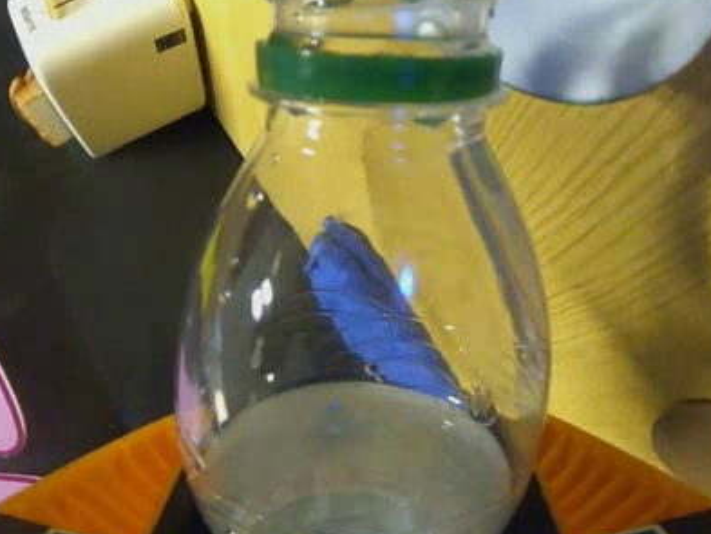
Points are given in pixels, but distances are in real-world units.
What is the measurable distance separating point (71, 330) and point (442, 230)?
49.7 cm

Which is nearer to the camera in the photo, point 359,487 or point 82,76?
point 359,487

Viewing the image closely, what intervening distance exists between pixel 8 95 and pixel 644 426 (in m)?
0.628

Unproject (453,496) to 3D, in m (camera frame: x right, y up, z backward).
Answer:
(0.015, -0.043, -0.086)

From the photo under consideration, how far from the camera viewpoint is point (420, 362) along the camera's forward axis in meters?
0.082

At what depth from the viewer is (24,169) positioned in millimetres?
517

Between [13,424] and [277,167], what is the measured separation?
47.8 cm

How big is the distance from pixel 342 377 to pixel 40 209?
1.803ft

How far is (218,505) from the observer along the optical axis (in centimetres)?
9.1

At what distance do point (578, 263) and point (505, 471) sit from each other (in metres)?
0.138

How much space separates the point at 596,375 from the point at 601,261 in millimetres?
93

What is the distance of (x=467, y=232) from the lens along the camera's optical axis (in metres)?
0.080

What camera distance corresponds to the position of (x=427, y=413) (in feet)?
0.275

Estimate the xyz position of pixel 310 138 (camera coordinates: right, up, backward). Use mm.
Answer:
(-6, 20, -77)

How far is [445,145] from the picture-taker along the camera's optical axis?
7.7cm

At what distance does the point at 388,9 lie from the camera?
6.7 centimetres

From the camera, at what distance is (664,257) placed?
16.4 cm

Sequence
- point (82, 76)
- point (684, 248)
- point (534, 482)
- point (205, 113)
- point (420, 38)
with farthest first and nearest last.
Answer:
1. point (205, 113)
2. point (82, 76)
3. point (684, 248)
4. point (534, 482)
5. point (420, 38)

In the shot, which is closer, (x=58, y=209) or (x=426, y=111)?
(x=426, y=111)

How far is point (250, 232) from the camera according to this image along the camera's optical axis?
0.268ft

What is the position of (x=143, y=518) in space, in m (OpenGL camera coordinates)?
(-0.036, -0.052, -0.089)

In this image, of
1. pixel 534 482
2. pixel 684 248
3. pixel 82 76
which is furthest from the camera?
pixel 82 76

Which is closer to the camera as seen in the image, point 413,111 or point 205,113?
point 413,111
